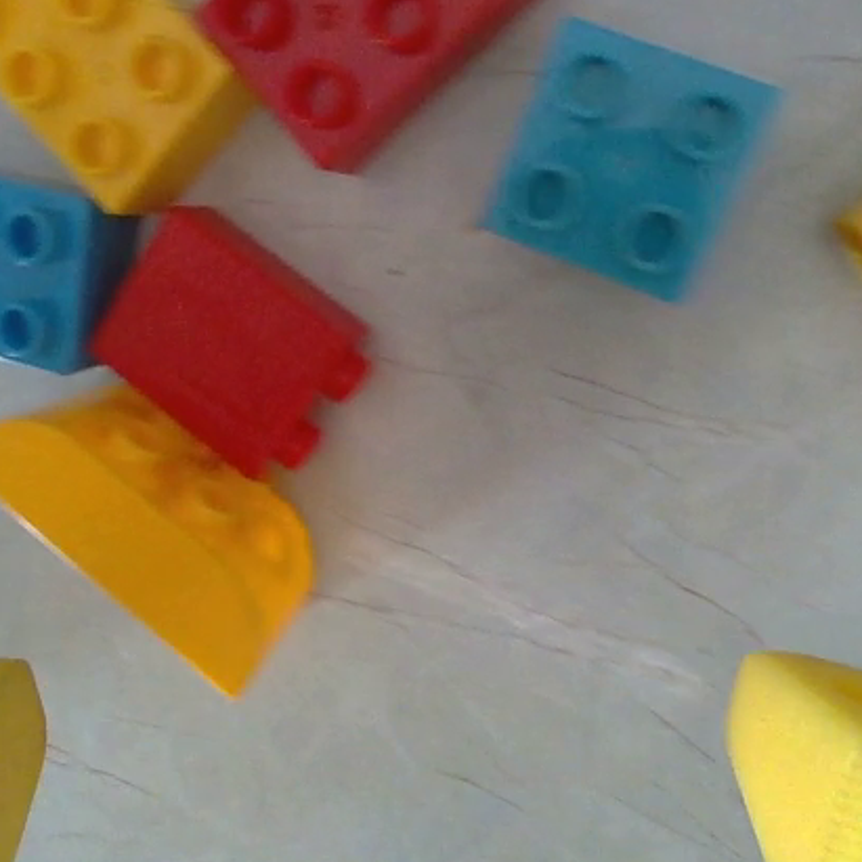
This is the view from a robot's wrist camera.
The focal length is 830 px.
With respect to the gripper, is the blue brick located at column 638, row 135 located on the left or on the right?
right

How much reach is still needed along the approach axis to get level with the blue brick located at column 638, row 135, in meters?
0.050

